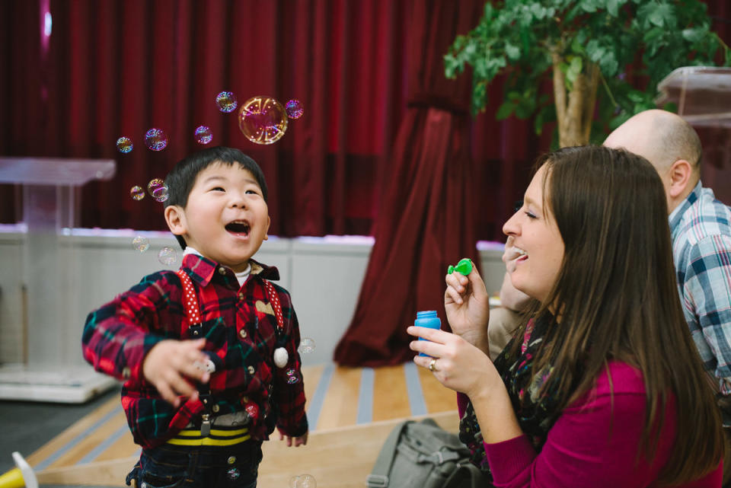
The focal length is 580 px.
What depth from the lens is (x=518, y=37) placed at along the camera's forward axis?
2010 mm

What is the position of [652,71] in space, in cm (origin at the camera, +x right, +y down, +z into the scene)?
(98, -59, 199)

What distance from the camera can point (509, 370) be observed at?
3.42ft

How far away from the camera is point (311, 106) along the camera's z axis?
112 inches

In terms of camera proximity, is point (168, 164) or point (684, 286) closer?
point (684, 286)

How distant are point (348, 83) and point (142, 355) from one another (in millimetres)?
2340

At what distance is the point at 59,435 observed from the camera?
85.8 inches

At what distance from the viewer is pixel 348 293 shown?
2.86 metres

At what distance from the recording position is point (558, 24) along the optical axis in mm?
2029

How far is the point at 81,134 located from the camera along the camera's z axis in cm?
289

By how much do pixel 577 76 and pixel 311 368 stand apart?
1.62 metres

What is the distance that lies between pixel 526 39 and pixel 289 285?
1560 mm

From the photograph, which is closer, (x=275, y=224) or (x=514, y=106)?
(x=514, y=106)

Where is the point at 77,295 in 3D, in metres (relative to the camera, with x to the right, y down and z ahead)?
(-1.40, 0.25, 2.84)

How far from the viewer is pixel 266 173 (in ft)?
9.28

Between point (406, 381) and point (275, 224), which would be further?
point (275, 224)

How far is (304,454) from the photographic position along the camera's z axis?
1.76 meters

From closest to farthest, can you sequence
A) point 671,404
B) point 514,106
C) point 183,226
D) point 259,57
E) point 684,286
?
1. point 671,404
2. point 183,226
3. point 684,286
4. point 514,106
5. point 259,57

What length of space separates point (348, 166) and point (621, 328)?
2.16 metres

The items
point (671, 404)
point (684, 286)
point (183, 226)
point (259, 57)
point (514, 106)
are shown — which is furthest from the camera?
point (259, 57)

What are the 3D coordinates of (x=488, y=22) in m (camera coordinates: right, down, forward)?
(0.43, -0.78, 2.06)

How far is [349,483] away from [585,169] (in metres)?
1.19

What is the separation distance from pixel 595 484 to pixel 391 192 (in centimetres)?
193
